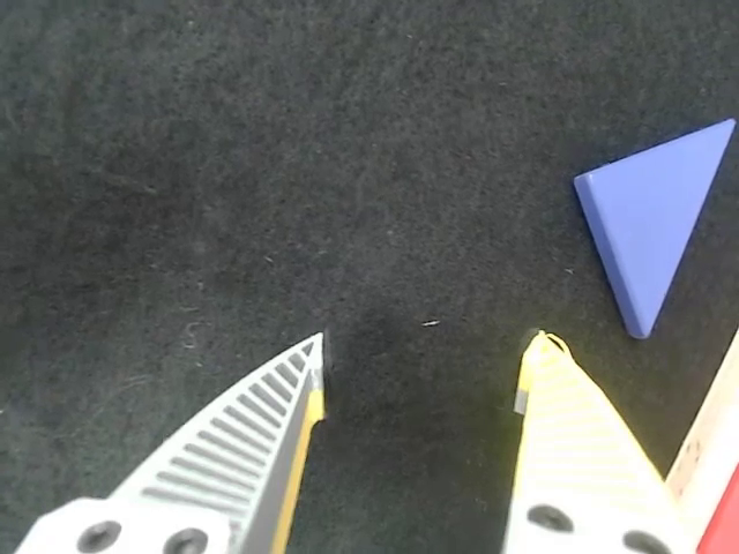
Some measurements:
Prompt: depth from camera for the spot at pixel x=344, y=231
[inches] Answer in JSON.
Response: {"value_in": 5.6}

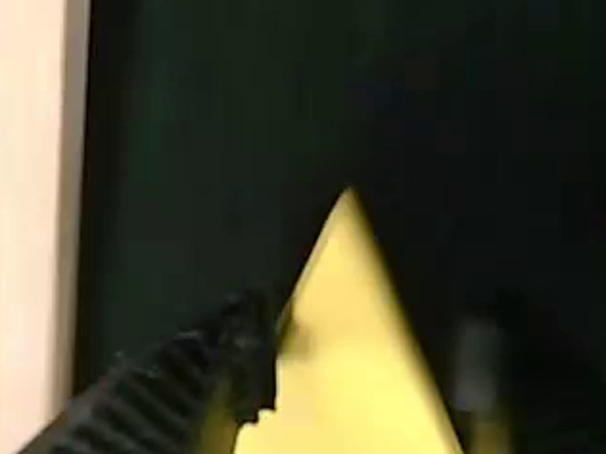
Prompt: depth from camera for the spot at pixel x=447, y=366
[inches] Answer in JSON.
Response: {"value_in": 5.1}

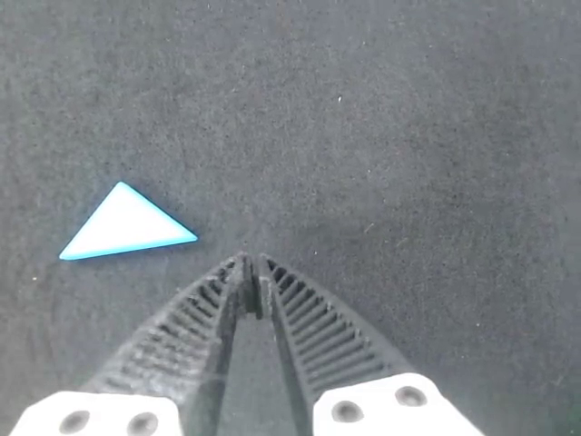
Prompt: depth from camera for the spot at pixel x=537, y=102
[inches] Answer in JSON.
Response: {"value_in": 6.4}

